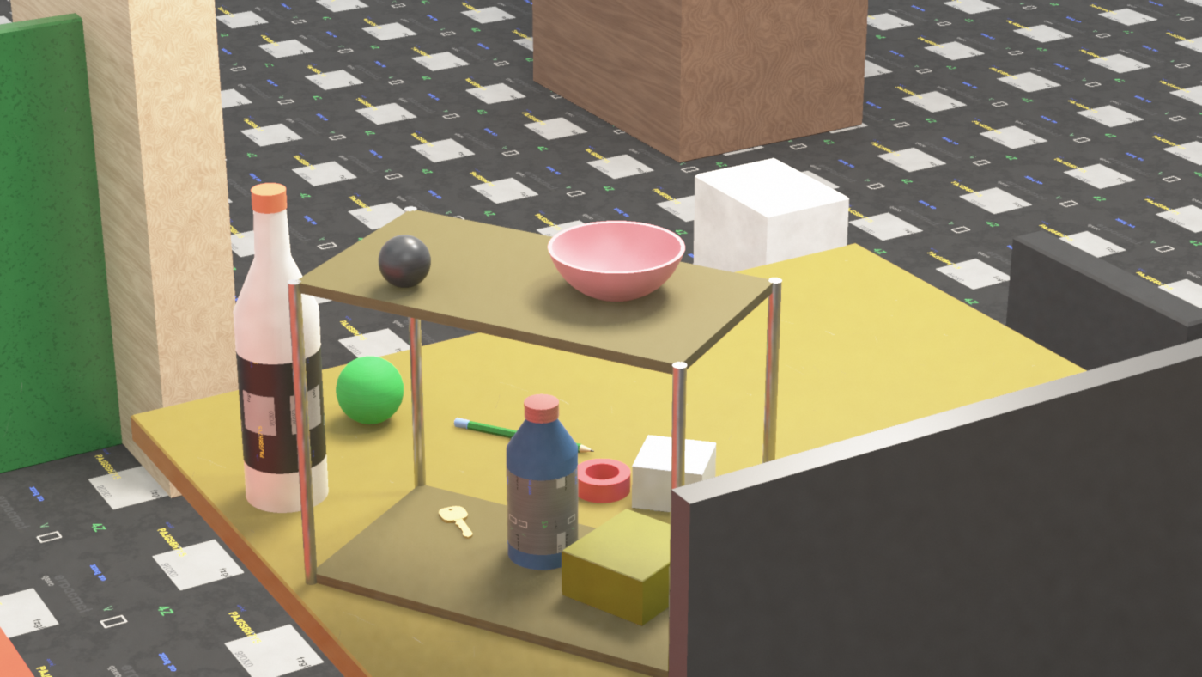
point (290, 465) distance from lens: 2.11 m
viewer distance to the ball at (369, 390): 2.26 m
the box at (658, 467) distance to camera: 2.12 m
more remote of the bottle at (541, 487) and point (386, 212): point (386, 212)
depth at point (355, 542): 2.06 m
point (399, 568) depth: 2.02 m
